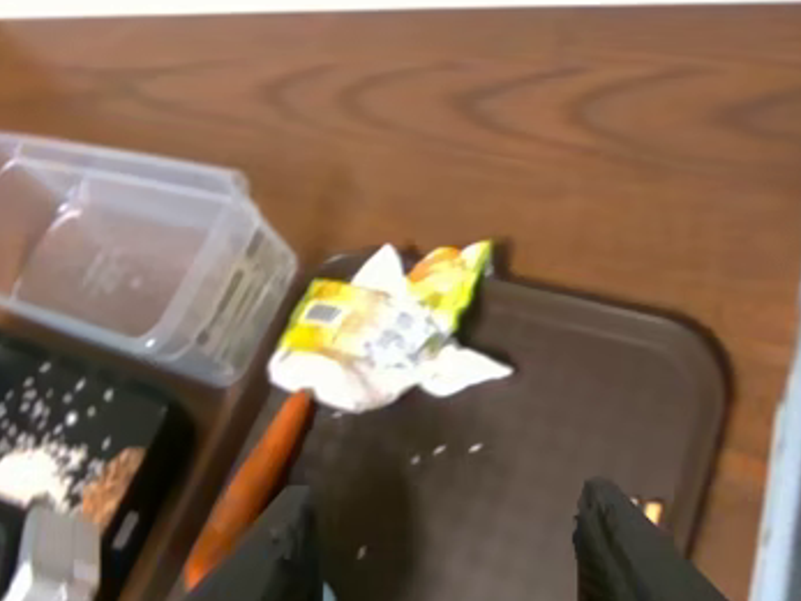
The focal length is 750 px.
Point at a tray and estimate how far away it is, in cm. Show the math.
Location: (444, 479)
Opposite edges: (303, 483), (705, 483)
Size in pixels = 705 - 303 = 402 px
Real size ~ 24.0 cm
Distance = focal length * real size / size in pixels = 750 * 24.0 / 402 = 44.8 cm
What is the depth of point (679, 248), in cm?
46.6
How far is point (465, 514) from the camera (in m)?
0.428
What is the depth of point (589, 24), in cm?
58.4
